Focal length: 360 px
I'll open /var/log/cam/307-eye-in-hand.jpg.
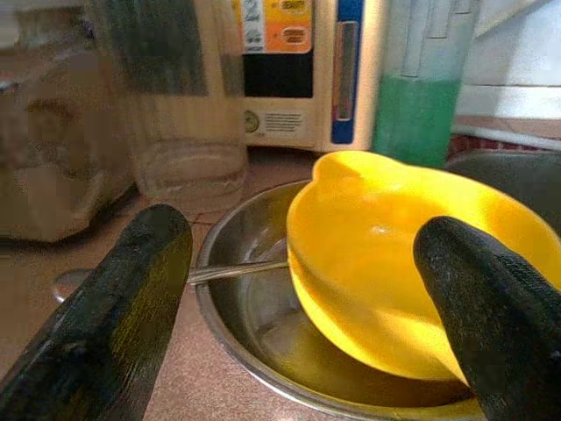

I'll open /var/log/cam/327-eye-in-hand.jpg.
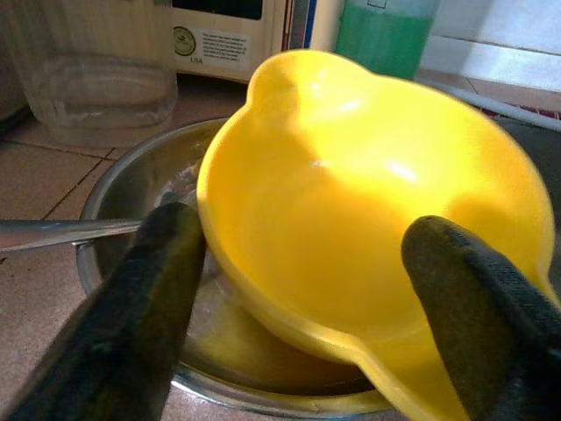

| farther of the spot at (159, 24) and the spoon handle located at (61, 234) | spot at (159, 24) |
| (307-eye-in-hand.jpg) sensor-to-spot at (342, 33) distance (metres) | 0.248 |
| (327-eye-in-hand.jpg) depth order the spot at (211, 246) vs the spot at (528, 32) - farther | spot at (528, 32) |
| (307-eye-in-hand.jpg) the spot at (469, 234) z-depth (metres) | 0.086 |
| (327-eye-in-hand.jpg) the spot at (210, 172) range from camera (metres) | 0.115 |
